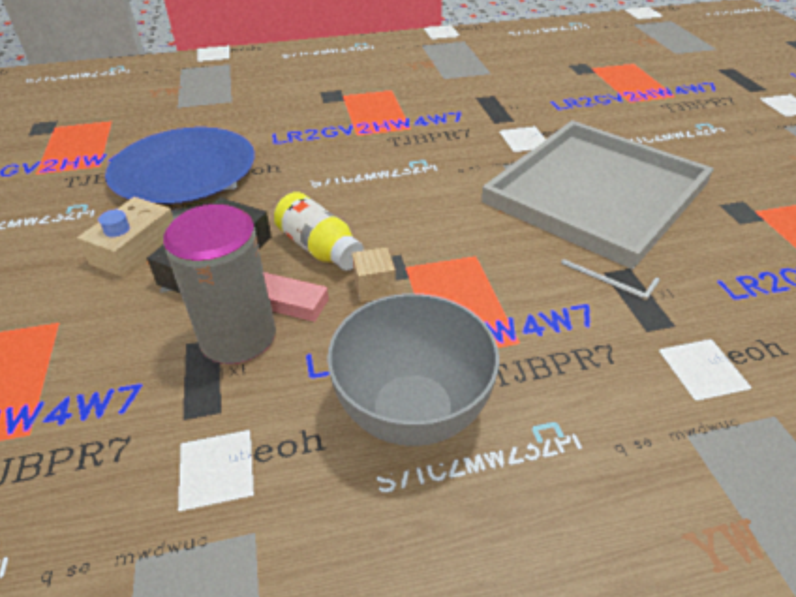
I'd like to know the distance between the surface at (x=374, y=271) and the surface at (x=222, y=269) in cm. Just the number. 15.0
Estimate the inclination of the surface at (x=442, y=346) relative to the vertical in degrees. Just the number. 31
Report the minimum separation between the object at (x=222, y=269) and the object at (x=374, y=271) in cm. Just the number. 8.1
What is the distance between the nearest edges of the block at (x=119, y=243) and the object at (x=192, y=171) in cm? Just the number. 1.6
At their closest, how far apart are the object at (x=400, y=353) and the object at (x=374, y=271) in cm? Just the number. 6.8
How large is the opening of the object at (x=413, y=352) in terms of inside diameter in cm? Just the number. 11.7
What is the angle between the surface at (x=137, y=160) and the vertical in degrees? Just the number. 70
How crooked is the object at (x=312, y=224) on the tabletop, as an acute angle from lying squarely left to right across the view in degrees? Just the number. 48
